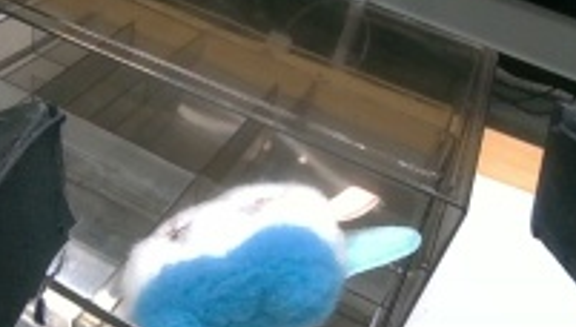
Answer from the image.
The range from the camera to the plush toy located at (253,279) is 6 inches.
Seen from the camera, the spot at pixel (545,35) lies at a depth of 63 inches.
From where the picture was taken, the spot at pixel (353,24) is about 12 inches away.
The spot at pixel (414,4) appears at a camera distance of 65 inches.
Going straight from the plush toy located at (253,279) to the spot at pixel (164,27) covers 9 inches.
The spot at pixel (93,262) has a depth from the camera of 11 inches.
The estimated depth of the spot at pixel (316,12) from the camera is 12 inches.
The depth at the spot at pixel (164,27) is 13 inches.
